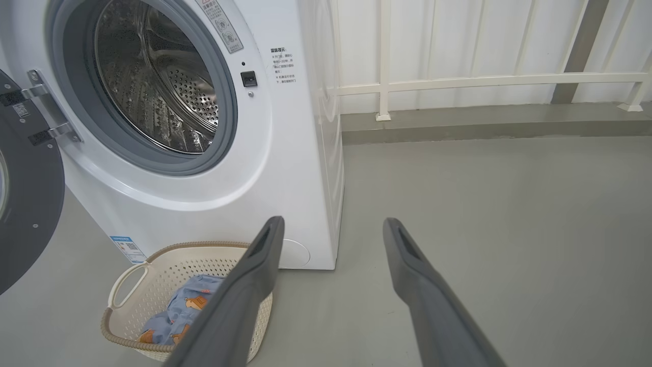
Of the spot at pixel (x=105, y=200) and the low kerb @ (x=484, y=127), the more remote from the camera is the low kerb @ (x=484, y=127).
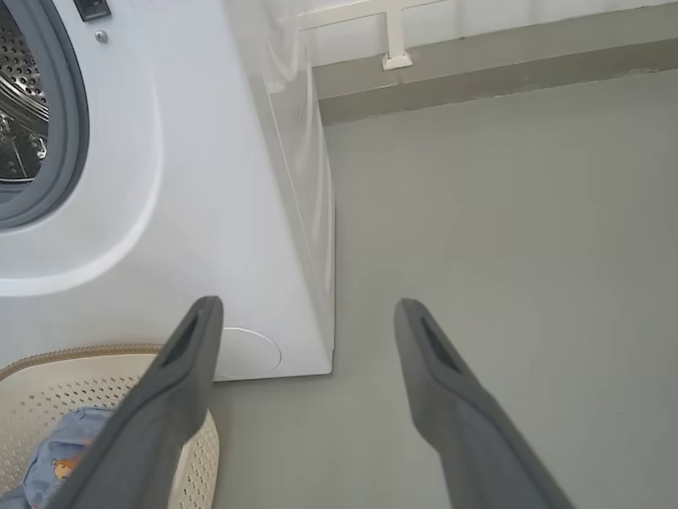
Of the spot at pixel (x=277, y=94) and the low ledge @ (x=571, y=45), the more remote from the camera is the low ledge @ (x=571, y=45).
